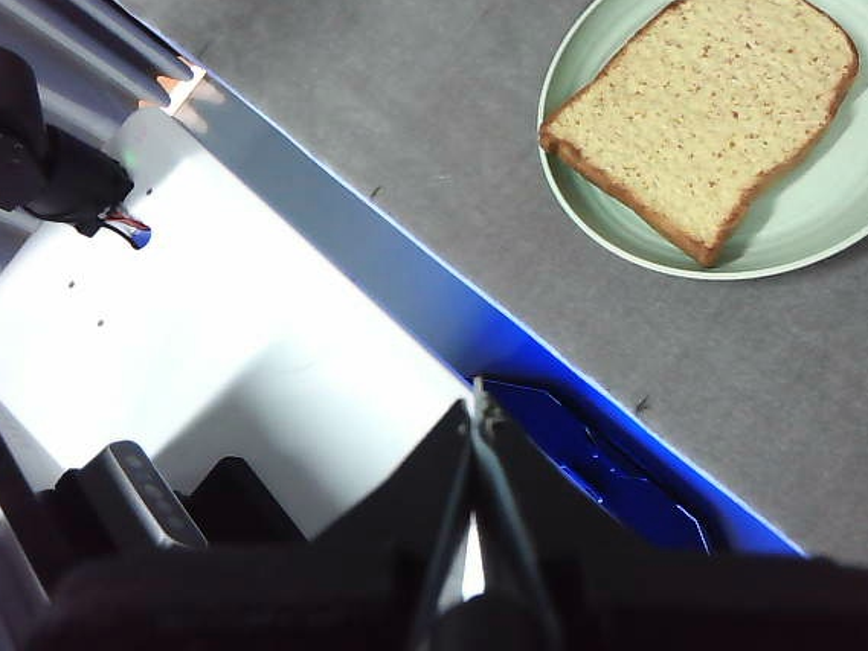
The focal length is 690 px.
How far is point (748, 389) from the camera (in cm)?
33.2
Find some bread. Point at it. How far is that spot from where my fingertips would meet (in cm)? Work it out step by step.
Where the fingertips would meet: at (475, 415), depth: about 13.4 cm
Bread: at (726, 87), depth: about 35.5 cm
Ahead = object depth - fingertip depth = 35.5 - 13.4 = 22.1 cm
Right of the fingertips: about 12.9 cm
Down from the fingertips: about -12.6 cm
Distance = sqrt(ahead^2 + right^2 + down^2) = sqrt(22.1^2 + 12.9^2 + (-12.6)^2) = 28.5 cm
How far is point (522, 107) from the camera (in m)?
0.423
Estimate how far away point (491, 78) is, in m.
0.438
